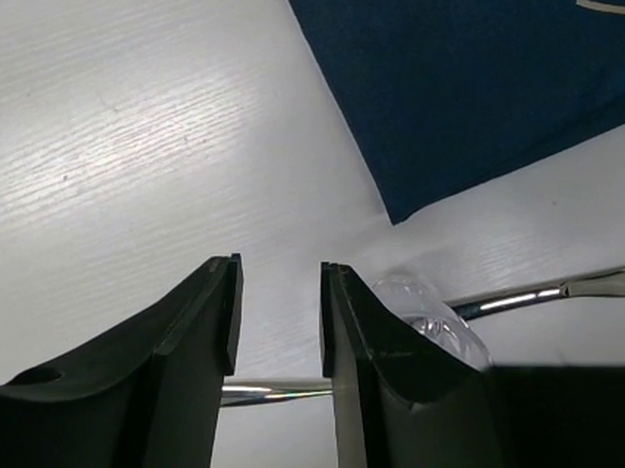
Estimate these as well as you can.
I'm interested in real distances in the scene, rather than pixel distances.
Between the spot at pixel [154, 38] and the spot at pixel [59, 397], what's the distance? Answer: Roughly 0.310 m in a straight line.
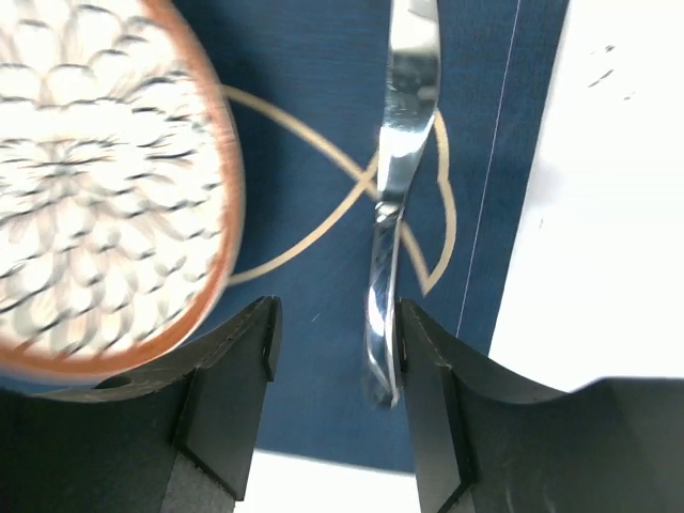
Between the spot at pixel [473, 16] and the spot at pixel [124, 134], what's the distance? Answer: Roughly 0.165 m in a straight line.
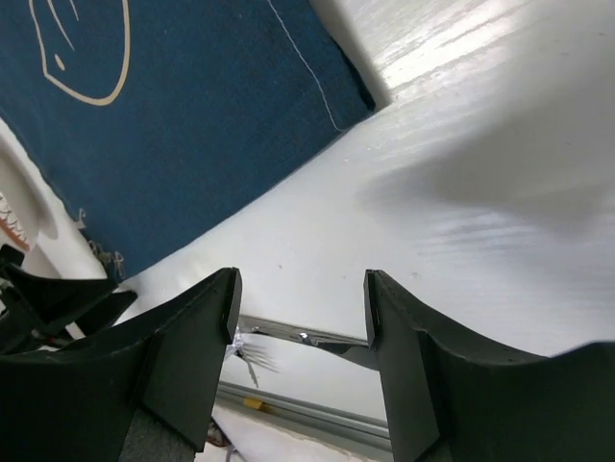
Between the spot at pixel [36, 179] and the spot at pixel [342, 109], what's the distance? Answer: Roughly 0.535 m in a straight line.
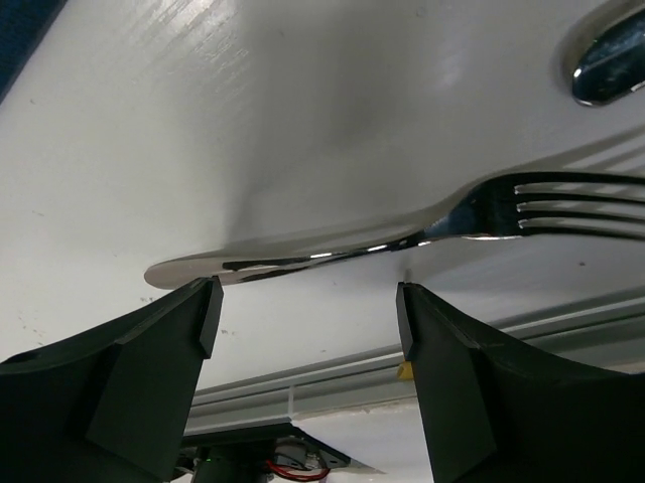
Between the spot at pixel [550, 317] and the spot at pixel [269, 168], what's the distance? Answer: Roughly 0.126 m in a straight line.
